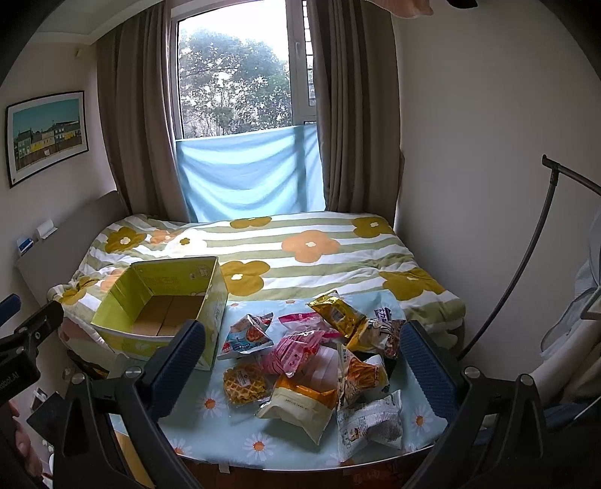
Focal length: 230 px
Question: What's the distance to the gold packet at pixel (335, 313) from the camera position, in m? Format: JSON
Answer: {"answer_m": 0.477}

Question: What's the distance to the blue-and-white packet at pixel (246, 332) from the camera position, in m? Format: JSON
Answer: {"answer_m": 0.412}

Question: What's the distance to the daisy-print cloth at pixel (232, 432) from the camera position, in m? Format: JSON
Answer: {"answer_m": 0.296}

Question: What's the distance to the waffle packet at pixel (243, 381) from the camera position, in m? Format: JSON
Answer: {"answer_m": 0.362}

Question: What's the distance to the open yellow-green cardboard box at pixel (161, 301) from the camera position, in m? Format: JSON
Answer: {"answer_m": 0.572}

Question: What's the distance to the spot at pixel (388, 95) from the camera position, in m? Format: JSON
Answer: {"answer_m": 1.055}

